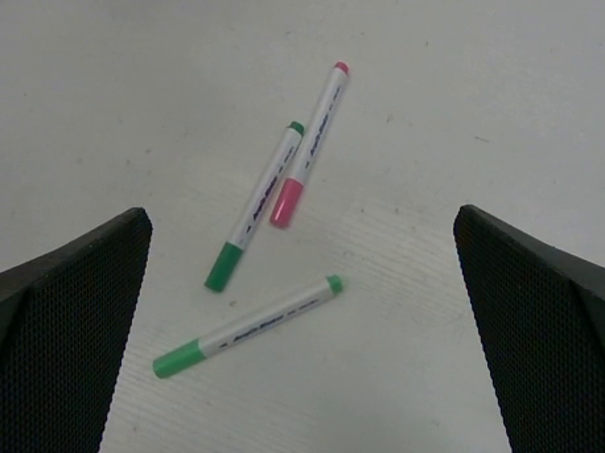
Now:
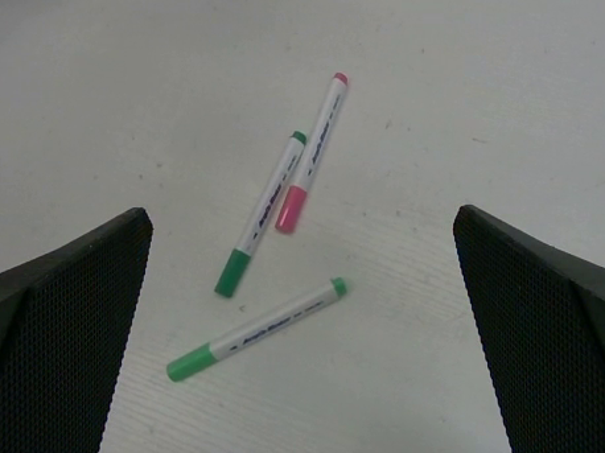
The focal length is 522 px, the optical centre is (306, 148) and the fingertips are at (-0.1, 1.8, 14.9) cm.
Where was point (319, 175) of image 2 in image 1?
[316, 168]
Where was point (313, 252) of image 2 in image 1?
[309, 248]
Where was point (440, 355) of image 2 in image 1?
[436, 357]
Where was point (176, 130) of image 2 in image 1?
[166, 115]
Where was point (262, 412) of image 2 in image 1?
[251, 412]
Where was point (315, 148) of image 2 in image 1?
[313, 140]
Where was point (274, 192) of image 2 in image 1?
[269, 184]
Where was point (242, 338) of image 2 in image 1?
[233, 335]
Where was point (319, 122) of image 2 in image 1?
[318, 113]
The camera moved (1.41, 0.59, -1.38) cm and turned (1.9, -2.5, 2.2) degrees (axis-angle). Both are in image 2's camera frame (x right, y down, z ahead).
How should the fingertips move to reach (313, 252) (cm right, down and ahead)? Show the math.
Same point in image 1: (309, 248)
Lens distortion: small
With the camera's turn undone = (309, 248) rotated by (-1.9, 2.5, -2.2) degrees = (336, 266)
Disparity in x = 336 - 313 = 23 px
Pixels from centre = 336 - 306 = 30 px
Depth = (focal length * move right - pixels from centre * move ahead) / disparity = (522 * 1.41 - 30 * (-1.38)) / 23 = (736.02 - (-41.4)) / 23 = 777.42 / 23 = 33.8 cm
Right of the camera = (x - centre x) * depth / focal length = (313 - 306) * 33.8 / 522 = 0.5 cm
Down from the camera = (y - centre y) * depth / focal length = (252 - 148) * 33.8 / 522 = 6.7 cm
Offset = (right, down, depth) - fingertips = (0.5, 6.7, 33.8) - (-0.1, 1.8, 14.9) = (0.6, 4.9, 18.9) cm
Between the fingers? no
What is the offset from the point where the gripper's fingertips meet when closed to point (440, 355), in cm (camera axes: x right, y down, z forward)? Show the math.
Same point in image 1: (436, 357)
Lens distortion: small
With the camera's turn undone = (436, 357) rotated by (-1.9, 2.5, -2.2) degrees = (471, 374)
Disparity in x = 471 - 440 = 31 px
Pixels from centre = 471 - 306 = 165 px
Depth = (focal length * move right - pixels from centre * move ahead) / disparity = (522 * 1.41 - 165 * (-1.38)) / 31 = (736.02 - (-227.7)) / 31 = 963.72 / 31 = 31.1 cm
Right of the camera ≈ 8.1 cm
Down from the camera ≈ 12.5 cm
Offset = (right, down, depth) - fingertips = (8.1, 12.5, 31.1) - (-0.1, 1.8, 14.9) = (8.2, 10.7, 16.2) cm
Between the fingers? no
